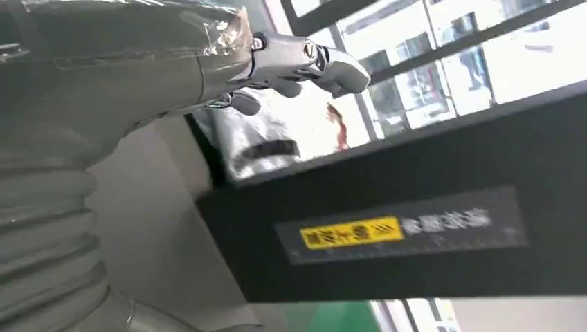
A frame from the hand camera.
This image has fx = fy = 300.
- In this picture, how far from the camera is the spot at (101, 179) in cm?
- about 26.3 cm
